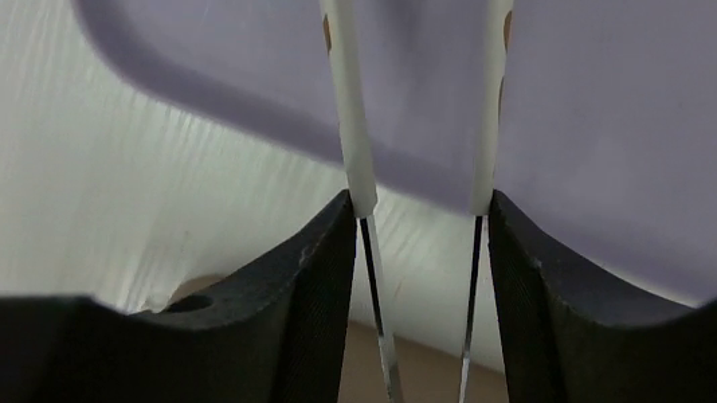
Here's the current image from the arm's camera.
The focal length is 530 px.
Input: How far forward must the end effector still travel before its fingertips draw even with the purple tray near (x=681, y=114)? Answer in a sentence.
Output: Ignoring sideways offset, the purple tray is ahead of the fingertips along the approach axis by 1.8 inches.
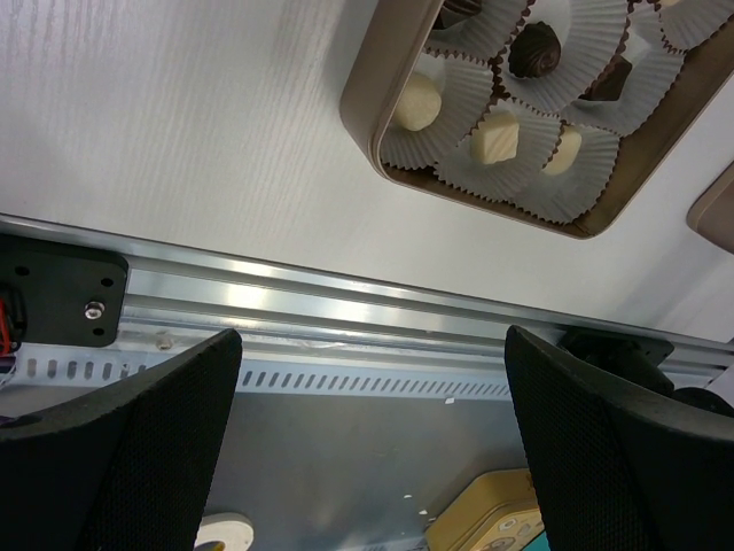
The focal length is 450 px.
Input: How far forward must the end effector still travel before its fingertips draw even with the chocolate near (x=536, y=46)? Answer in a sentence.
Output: Ignoring sideways offset, the chocolate near (x=536, y=46) is ahead of the fingertips along the approach axis by 6.9 inches.
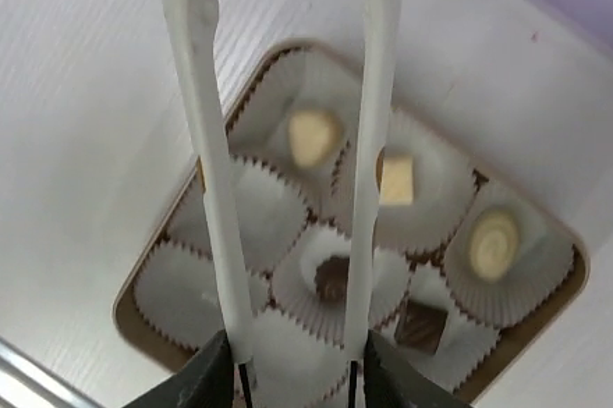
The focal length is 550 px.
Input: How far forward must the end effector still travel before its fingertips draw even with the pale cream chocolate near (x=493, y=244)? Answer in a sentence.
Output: Ignoring sideways offset, the pale cream chocolate near (x=493, y=244) is ahead of the fingertips along the approach axis by 4.6 inches.
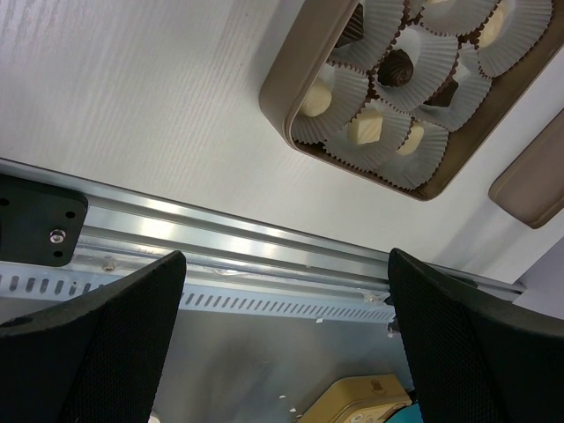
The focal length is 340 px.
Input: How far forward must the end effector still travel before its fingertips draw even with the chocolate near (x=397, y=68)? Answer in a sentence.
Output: Ignoring sideways offset, the chocolate near (x=397, y=68) is ahead of the fingertips along the approach axis by 7.3 inches.
